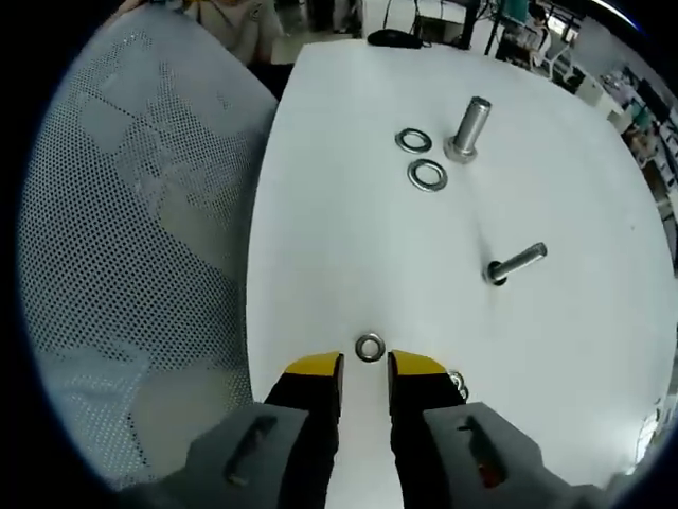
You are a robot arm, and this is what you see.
<question>Length of the straight line joining the small silver washer seen at column 369, row 347 and the threaded stud seen at column 468, row 127 (inches)? No need to be exact.</question>
<answer>The small silver washer seen at column 369, row 347 and the threaded stud seen at column 468, row 127 sit about 8 inches from each other.</answer>
<question>Is the small silver washer seen at column 369, row 347 small enough across to fit a 2 inches opening? Yes or no?</question>
<answer>Yes.</answer>
